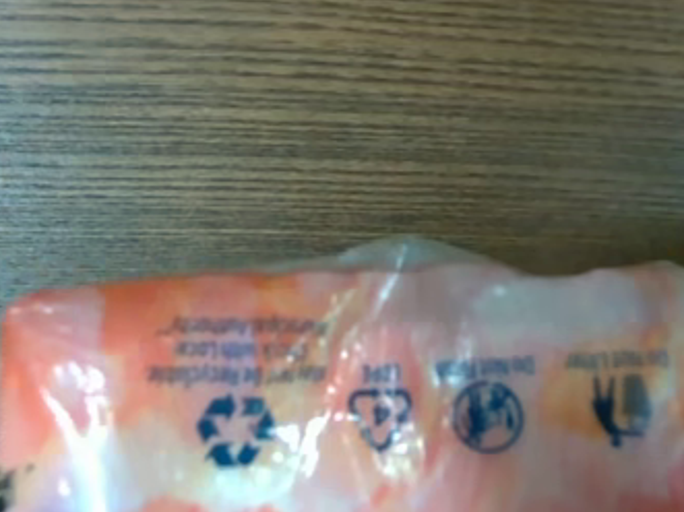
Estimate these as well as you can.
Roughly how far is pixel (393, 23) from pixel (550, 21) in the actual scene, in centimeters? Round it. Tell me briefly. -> Around 4 cm, point to point.
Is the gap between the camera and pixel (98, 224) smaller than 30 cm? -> Yes.
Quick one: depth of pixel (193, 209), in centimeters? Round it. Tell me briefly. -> Roughly 15 cm.
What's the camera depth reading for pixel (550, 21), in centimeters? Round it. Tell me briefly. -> Roughly 15 cm.
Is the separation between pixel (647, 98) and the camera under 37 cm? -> Yes.
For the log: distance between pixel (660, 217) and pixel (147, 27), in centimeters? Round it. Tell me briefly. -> Somewhere around 13 cm.
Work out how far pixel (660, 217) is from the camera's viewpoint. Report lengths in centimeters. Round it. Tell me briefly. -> Estimated at 15 cm.
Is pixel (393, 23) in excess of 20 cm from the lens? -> No.
